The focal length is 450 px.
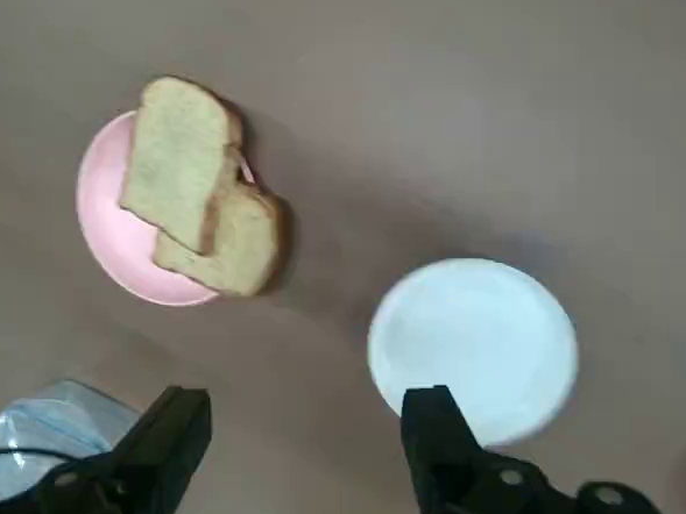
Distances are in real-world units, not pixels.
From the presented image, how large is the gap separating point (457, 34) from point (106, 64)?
1.146 ft

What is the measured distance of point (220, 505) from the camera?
53.8cm

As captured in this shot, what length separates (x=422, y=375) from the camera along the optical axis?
447 mm

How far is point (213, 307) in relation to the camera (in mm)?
487

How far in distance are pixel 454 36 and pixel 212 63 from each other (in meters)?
0.229

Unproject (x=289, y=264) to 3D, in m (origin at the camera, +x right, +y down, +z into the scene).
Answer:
(-0.055, 0.008, 0.460)

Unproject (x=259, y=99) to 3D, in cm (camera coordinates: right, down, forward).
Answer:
(-8.1, -15.3, 43.2)

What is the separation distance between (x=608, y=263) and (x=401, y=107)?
23.1 centimetres

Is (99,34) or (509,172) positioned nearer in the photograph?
(509,172)

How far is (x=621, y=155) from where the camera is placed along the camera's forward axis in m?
0.381

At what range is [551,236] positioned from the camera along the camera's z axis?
1.328ft

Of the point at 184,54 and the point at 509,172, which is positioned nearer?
the point at 509,172

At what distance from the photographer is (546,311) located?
40.6 centimetres

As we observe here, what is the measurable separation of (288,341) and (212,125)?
229mm

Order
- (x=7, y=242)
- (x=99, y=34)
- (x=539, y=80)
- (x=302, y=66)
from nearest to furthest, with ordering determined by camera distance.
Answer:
1. (x=539, y=80)
2. (x=302, y=66)
3. (x=99, y=34)
4. (x=7, y=242)

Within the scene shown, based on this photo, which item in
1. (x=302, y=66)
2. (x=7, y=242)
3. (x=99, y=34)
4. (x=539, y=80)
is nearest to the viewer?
(x=539, y=80)

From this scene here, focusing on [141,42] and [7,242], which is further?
[7,242]

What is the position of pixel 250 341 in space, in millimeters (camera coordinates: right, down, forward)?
(-99, 91, 486)

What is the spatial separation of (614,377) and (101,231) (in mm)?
526

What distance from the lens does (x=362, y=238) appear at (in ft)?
1.442

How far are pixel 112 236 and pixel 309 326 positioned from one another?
22.9 centimetres

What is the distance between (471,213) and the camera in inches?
16.32

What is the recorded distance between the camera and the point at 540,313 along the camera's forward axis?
0.410 m
